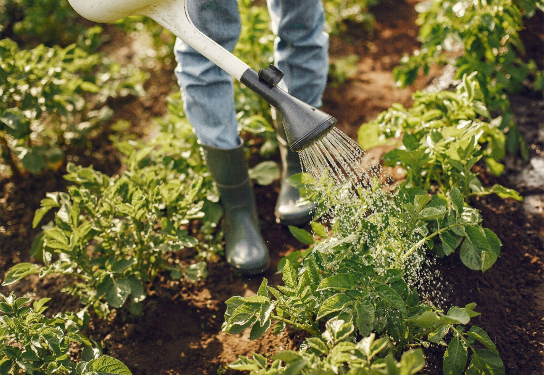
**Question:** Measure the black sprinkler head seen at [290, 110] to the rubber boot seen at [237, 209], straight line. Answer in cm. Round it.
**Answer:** That's roughly 47 centimeters.

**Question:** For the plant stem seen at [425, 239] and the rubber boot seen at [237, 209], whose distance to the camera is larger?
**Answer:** That would be the rubber boot.

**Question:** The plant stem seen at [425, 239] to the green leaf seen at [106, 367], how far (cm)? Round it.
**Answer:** I get 65 centimeters.

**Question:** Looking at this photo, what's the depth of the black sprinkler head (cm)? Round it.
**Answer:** About 142 centimeters.

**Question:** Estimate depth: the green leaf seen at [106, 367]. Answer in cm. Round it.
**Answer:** Its depth is about 137 centimeters.

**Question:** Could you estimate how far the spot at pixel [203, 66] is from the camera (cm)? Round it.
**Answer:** 158 centimeters.

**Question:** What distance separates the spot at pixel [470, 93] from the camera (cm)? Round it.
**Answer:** 173 centimeters from the camera.

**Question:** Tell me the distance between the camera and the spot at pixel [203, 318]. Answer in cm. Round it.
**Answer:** Roughly 173 centimeters.

